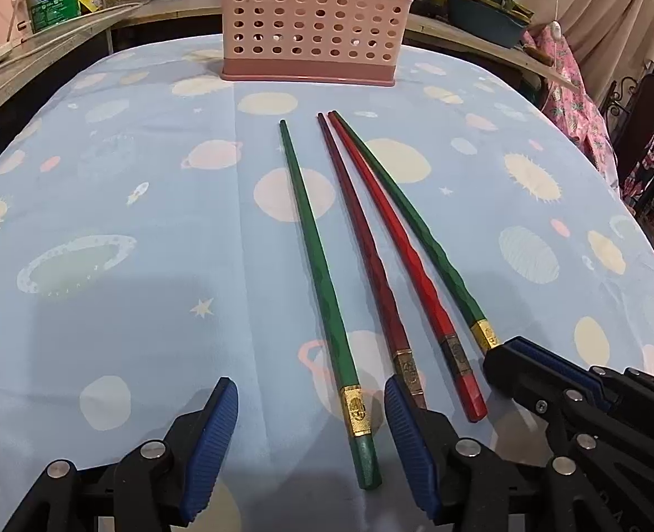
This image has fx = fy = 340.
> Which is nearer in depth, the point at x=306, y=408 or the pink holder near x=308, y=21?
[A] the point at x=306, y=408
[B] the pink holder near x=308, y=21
A
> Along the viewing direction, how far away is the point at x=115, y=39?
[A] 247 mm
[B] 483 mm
B
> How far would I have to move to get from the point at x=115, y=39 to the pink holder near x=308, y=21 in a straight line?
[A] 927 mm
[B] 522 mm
B
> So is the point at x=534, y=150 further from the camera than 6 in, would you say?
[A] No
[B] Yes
B
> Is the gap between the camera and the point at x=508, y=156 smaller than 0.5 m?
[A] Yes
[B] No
A
